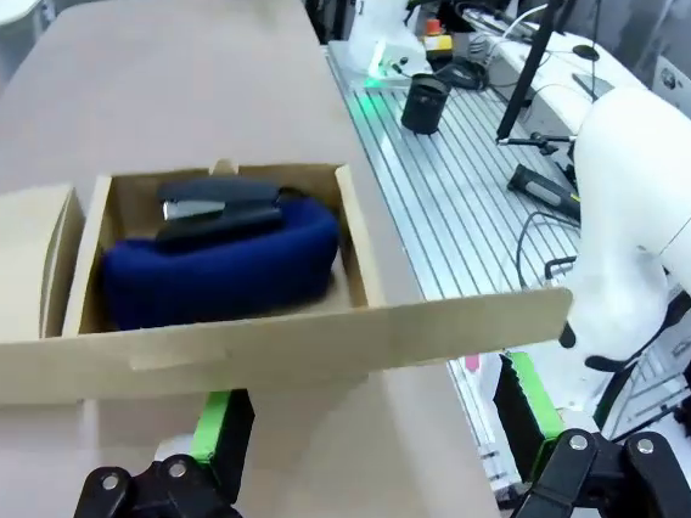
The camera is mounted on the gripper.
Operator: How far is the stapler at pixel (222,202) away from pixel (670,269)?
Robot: about 39.2 centimetres
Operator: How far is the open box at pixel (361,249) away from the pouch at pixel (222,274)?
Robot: about 11.7 centimetres
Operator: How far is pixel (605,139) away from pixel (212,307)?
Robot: about 34.7 centimetres
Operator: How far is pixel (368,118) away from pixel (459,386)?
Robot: about 57.0 centimetres
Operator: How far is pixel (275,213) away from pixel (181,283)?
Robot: about 10.8 centimetres
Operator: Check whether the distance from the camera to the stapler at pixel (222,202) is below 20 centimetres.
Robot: no
